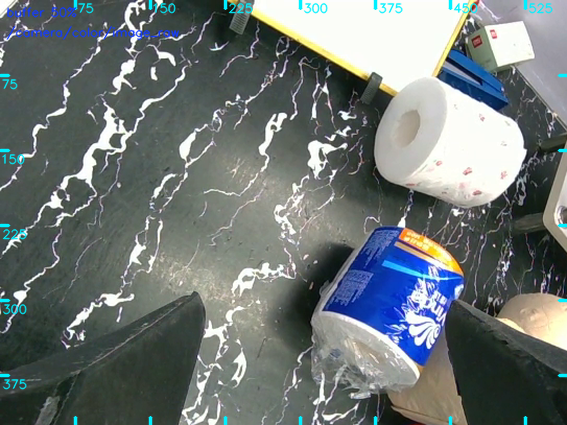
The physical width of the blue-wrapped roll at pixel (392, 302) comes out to 102mm.
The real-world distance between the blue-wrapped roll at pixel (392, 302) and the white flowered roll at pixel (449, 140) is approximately 163mm.
